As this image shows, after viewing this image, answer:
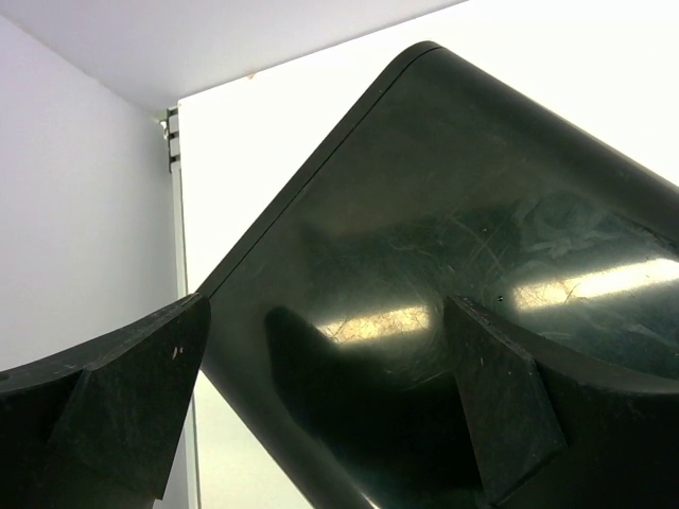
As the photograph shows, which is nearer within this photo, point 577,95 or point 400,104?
point 400,104

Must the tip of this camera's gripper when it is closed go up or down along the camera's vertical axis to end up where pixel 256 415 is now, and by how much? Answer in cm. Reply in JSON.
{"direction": "down", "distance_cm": 4.8}

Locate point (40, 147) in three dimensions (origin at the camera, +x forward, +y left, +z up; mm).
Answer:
(342, 252, 94)

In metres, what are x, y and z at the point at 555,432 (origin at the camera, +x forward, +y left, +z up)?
(0.074, -0.038, -0.031)

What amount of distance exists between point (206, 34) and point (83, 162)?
16.5cm

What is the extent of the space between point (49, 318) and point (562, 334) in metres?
0.35

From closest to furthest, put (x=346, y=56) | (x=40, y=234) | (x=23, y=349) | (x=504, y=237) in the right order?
(x=504, y=237)
(x=23, y=349)
(x=40, y=234)
(x=346, y=56)

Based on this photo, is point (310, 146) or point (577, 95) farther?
point (310, 146)

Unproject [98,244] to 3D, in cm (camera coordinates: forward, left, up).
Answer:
(37.6, 22.3, 1.5)

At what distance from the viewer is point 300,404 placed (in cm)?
16.3

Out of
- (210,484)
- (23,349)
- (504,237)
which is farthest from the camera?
(210,484)

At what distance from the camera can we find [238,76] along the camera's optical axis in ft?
1.44

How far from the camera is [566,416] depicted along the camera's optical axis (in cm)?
7.0

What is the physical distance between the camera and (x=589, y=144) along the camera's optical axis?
15.3 cm

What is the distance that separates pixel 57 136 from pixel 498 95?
37.0 centimetres

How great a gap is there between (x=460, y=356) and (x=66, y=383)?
106 millimetres

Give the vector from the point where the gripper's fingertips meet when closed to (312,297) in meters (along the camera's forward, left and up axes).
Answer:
(0.019, 0.006, 0.001)

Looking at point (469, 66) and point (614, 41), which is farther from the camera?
point (614, 41)

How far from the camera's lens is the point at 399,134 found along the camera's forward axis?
17.0cm

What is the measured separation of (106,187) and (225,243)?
0.415 feet

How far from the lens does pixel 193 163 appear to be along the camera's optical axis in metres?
0.44

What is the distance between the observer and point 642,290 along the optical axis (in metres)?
0.14

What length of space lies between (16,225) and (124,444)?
0.30 meters

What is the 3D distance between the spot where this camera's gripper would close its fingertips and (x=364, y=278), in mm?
22

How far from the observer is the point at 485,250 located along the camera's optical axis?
152 mm

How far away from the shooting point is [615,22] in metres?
0.33

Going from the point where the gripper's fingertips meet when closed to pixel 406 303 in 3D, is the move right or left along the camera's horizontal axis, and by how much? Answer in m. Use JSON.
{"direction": "right", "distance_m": 0.030}
